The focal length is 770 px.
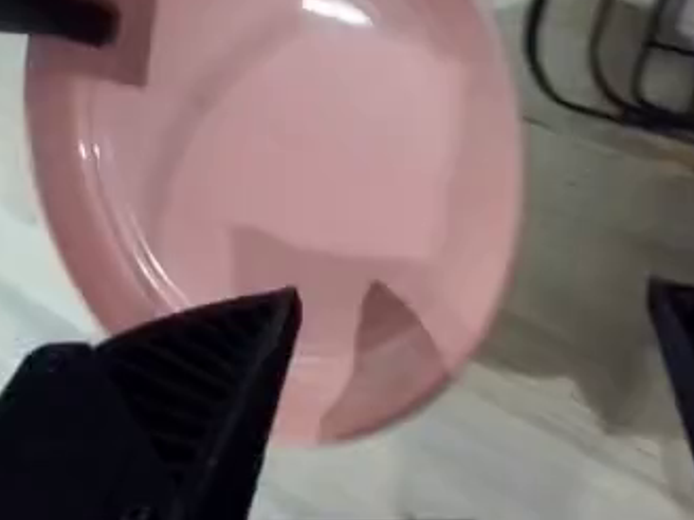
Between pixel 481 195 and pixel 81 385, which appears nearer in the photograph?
pixel 81 385

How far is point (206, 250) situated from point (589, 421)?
19.0 cm

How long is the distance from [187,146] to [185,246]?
3.3cm

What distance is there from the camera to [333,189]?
9.30 inches

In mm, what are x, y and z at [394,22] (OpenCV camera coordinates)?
(13, -65, 211)

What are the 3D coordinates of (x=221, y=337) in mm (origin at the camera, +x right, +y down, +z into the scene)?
(-27, 17, 176)

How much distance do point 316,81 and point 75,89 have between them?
0.09 meters

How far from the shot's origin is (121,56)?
0.26 m

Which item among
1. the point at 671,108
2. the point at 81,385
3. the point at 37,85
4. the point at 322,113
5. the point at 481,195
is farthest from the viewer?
the point at 671,108

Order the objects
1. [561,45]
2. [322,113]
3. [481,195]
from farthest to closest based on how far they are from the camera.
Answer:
1. [561,45]
2. [322,113]
3. [481,195]

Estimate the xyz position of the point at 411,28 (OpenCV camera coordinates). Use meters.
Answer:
(0.017, -0.063, 0.207)

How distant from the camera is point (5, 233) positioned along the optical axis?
600mm

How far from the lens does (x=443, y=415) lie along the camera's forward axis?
38.7 cm

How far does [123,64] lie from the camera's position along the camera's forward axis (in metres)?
0.26

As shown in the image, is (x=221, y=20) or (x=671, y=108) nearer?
(x=221, y=20)

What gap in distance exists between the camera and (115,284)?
275 mm

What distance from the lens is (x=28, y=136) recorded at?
0.887 ft

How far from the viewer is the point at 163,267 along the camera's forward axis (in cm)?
27.4

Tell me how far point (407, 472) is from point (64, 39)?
257 mm

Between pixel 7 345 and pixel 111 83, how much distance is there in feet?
1.27

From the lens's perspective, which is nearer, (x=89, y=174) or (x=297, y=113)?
(x=297, y=113)

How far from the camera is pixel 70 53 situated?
0.26 metres

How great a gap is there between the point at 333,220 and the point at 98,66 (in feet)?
0.31
